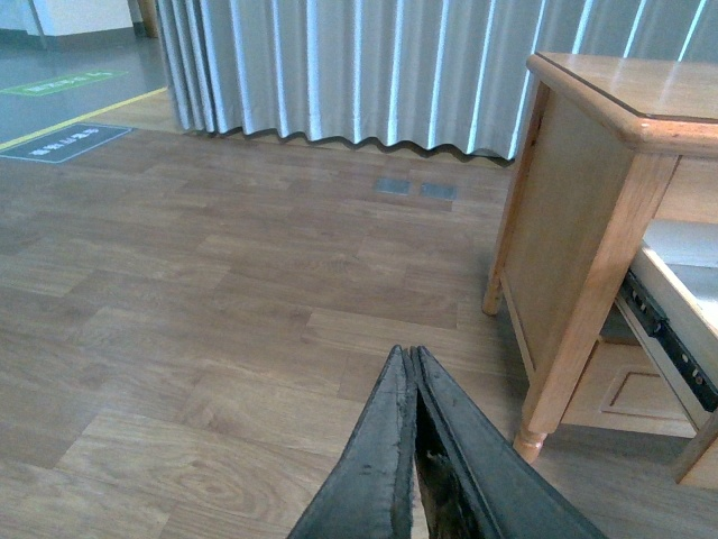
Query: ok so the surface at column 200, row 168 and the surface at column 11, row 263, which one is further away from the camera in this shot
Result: surface at column 200, row 168
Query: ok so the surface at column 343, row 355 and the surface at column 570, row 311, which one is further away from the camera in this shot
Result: surface at column 343, row 355
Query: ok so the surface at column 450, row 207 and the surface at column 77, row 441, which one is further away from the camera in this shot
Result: surface at column 450, row 207
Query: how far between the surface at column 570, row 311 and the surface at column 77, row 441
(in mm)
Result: 724
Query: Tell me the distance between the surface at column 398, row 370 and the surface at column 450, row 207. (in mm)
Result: 1423
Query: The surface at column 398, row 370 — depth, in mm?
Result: 87
